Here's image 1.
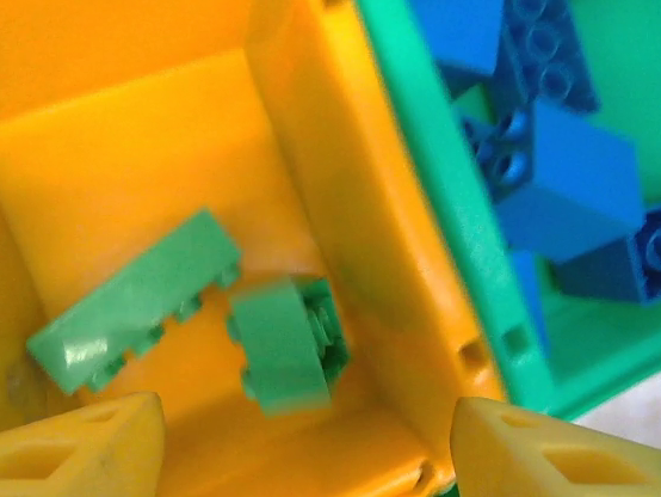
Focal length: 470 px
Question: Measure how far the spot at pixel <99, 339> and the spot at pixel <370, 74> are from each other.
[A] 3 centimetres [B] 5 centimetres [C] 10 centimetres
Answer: [C] 10 centimetres

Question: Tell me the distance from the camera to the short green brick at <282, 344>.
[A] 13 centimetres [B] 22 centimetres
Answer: [A] 13 centimetres

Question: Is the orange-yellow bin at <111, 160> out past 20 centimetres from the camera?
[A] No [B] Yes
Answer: [A] No

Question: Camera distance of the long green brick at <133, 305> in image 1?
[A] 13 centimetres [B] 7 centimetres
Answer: [A] 13 centimetres

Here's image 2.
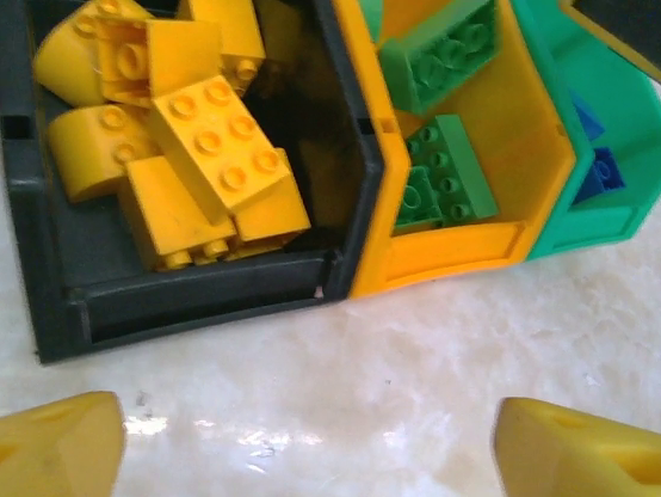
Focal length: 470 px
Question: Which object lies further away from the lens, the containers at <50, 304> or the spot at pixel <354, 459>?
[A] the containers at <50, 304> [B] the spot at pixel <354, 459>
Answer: [B] the spot at pixel <354, 459>

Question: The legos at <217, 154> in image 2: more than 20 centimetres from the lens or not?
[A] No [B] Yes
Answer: [A] No

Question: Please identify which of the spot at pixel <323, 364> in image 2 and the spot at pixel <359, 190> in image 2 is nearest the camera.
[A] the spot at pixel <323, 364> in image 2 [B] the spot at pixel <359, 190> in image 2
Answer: [B] the spot at pixel <359, 190> in image 2

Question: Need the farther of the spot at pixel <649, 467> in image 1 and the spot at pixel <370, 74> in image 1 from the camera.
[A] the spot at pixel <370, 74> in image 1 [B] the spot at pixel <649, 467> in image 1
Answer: [A] the spot at pixel <370, 74> in image 1

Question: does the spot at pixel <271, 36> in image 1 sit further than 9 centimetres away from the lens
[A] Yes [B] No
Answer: [A] Yes

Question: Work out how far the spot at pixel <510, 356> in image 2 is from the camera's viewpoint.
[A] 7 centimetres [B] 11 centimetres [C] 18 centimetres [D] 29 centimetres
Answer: [D] 29 centimetres

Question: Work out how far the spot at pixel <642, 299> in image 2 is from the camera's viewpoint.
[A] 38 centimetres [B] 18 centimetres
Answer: [A] 38 centimetres

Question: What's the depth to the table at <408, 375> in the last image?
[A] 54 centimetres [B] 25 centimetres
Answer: [B] 25 centimetres

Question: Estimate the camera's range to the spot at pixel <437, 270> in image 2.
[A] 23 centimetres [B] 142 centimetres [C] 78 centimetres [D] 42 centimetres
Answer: [A] 23 centimetres

